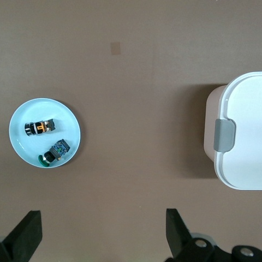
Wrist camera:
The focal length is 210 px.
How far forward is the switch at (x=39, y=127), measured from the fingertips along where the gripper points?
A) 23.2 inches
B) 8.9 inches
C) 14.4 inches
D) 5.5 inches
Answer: C
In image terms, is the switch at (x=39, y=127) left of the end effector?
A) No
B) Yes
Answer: B
